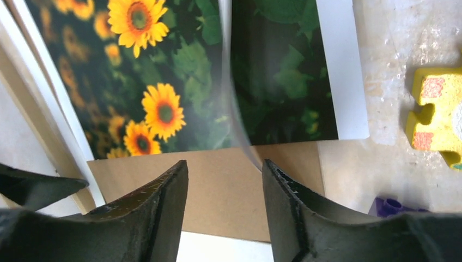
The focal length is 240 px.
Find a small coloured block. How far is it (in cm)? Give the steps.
Location: (433, 126)
Edge pixels: (433, 67), (433, 150)
Size in the image = 150 - 67 = 83 px
Physical size ≈ 3.6 cm
Distance = focal length · physical size / size in the image = 240 · 3.6 / 83 = 10.4 cm
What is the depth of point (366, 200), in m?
0.146
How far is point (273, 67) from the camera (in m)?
0.143
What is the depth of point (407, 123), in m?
0.119
